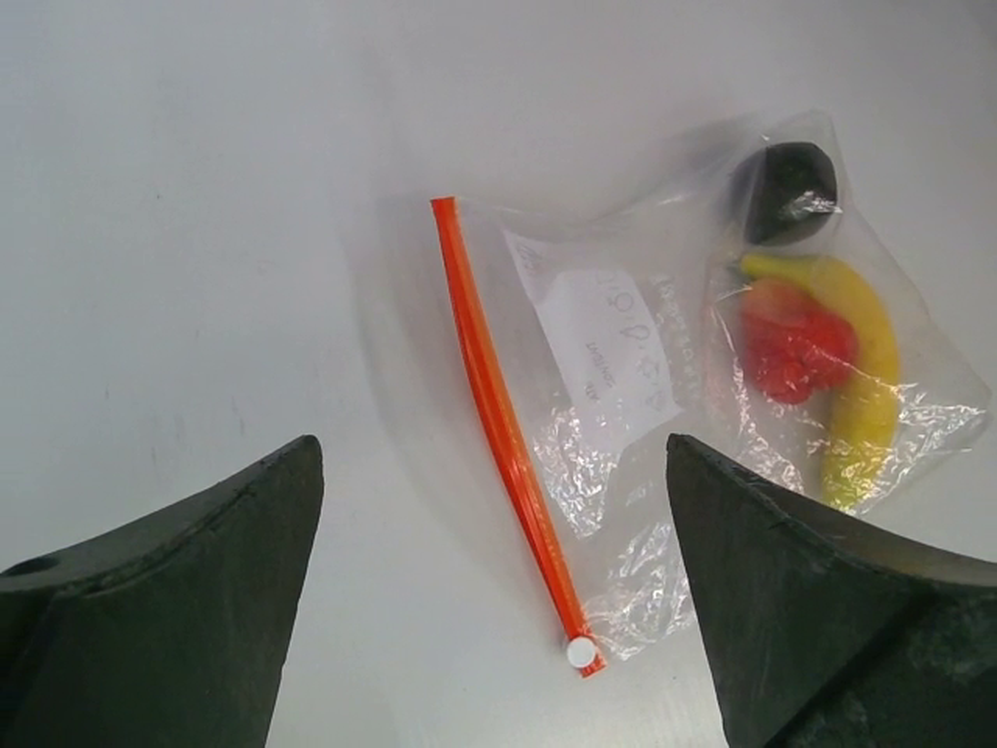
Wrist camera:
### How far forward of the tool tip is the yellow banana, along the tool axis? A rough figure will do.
Around 12 cm forward.

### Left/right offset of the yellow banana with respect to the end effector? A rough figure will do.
21 cm right.

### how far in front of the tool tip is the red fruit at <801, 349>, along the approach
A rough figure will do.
It's 14 cm.

